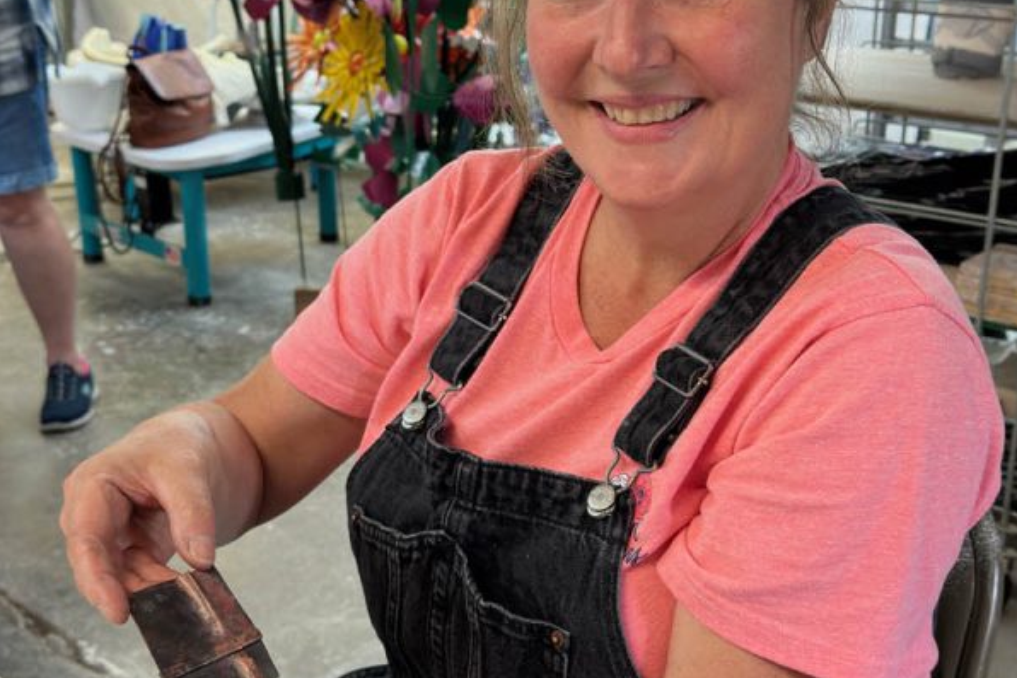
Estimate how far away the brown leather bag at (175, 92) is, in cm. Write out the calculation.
Edges: (170, 50), (170, 146)
Physical size ≈ 29.1 cm
Apparent size = 146 - 50 = 96 px
Focal length ≈ 1350 px
Depth = focal length * physical size / apparent size = 1350 * 29.1 / 96 = 409.2 cm
